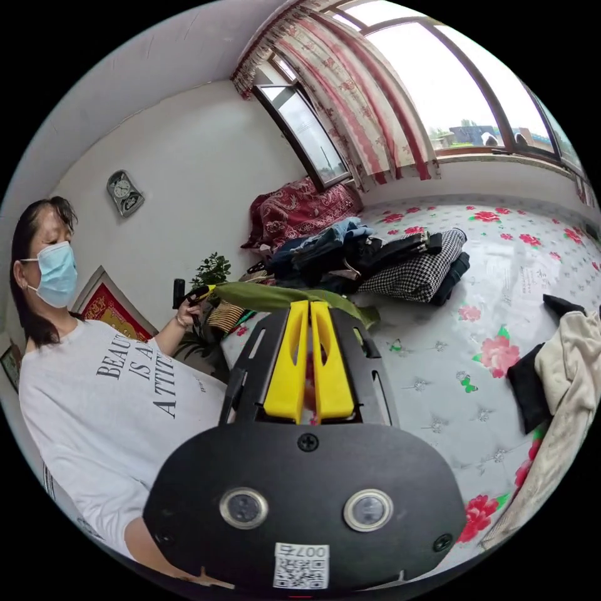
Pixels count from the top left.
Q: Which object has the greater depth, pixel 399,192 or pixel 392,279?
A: Pixel 399,192
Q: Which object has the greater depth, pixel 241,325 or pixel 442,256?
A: Pixel 241,325
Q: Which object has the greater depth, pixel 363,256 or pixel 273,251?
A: Pixel 273,251
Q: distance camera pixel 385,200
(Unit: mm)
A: Approx. 1496 millimeters
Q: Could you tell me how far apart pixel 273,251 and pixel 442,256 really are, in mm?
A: Approx. 1319 millimeters
